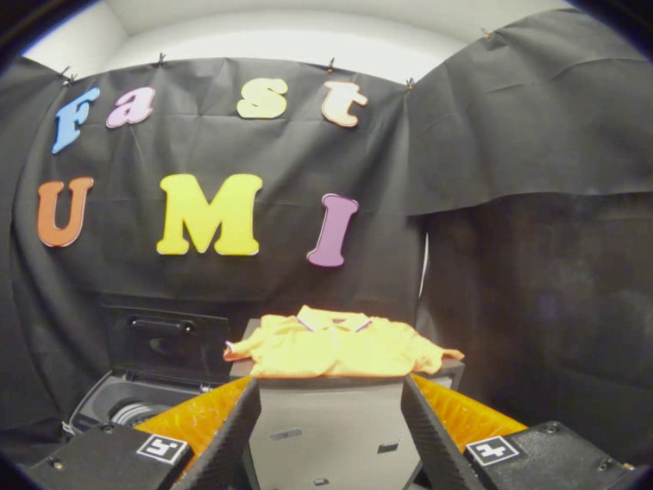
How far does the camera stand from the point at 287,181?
960mm

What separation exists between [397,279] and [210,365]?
0.721 metres

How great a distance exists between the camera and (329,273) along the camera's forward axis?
0.997 meters

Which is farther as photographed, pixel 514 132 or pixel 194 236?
pixel 194 236

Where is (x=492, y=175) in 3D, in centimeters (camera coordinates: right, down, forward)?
(44.6, -23.1, 64.0)

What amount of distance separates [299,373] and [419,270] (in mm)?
766

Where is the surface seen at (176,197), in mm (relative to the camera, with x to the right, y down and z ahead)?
(-523, -203, 858)

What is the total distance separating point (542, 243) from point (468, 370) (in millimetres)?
499

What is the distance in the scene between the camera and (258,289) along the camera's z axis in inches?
36.74

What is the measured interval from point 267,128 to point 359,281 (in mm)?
743

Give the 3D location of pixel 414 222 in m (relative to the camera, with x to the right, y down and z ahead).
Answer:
(0.330, -0.104, 1.011)

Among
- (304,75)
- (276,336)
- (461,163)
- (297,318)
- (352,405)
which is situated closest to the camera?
(352,405)

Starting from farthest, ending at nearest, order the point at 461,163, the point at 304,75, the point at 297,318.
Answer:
the point at 304,75, the point at 461,163, the point at 297,318

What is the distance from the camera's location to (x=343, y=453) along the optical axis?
37.5cm

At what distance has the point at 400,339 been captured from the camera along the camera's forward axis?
19.40 inches

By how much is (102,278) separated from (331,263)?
0.893 meters

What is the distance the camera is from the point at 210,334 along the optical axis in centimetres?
59.7

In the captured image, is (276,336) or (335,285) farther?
(335,285)

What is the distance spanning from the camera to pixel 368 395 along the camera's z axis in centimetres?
36.9

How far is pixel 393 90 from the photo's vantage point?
1.078 m

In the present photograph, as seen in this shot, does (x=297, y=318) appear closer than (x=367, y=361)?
No

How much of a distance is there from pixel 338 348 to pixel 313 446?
22.2 centimetres

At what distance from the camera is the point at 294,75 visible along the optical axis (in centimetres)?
96.2
